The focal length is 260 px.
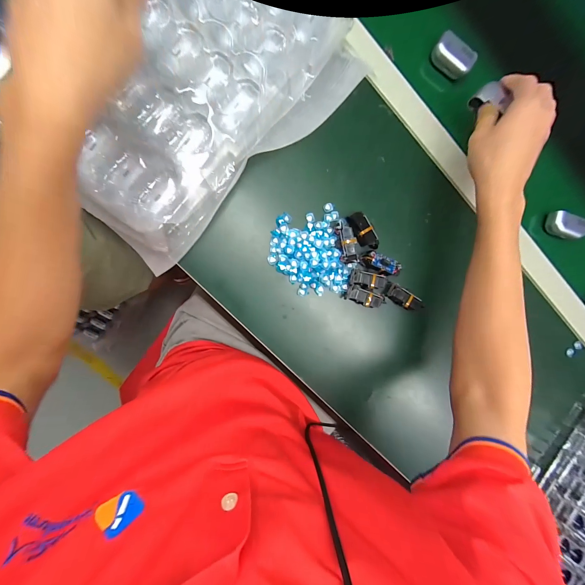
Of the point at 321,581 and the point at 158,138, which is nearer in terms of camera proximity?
the point at 321,581

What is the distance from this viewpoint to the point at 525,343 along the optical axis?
0.881ft

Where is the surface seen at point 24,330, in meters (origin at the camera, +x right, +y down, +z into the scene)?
(-0.219, 0.031, 0.210)

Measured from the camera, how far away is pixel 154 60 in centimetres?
26.4

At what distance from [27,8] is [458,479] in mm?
431

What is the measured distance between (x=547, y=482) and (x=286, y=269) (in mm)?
507

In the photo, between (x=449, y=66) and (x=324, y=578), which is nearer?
(x=324, y=578)

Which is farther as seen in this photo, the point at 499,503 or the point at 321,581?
the point at 499,503

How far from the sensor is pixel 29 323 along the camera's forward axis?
21.0cm

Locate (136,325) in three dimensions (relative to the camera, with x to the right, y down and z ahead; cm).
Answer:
(-55.6, 11.6, 91.9)

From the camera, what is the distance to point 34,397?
0.749 ft

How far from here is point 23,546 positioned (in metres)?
0.150

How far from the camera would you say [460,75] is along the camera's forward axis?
359mm

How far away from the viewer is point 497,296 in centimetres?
27.7

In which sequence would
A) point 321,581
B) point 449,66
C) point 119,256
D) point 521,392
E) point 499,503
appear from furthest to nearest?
point 119,256 > point 449,66 > point 521,392 > point 499,503 > point 321,581

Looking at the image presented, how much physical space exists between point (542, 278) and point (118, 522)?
0.574m

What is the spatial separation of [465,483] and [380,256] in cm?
24.0

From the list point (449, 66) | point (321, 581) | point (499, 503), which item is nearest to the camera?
point (321, 581)

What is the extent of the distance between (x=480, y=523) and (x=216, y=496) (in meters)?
0.194

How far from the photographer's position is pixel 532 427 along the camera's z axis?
1.397ft

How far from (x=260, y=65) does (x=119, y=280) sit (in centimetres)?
43.8

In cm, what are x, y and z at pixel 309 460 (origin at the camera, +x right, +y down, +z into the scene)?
(1.9, 18.5, 28.4)

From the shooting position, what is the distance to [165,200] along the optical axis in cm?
28.0
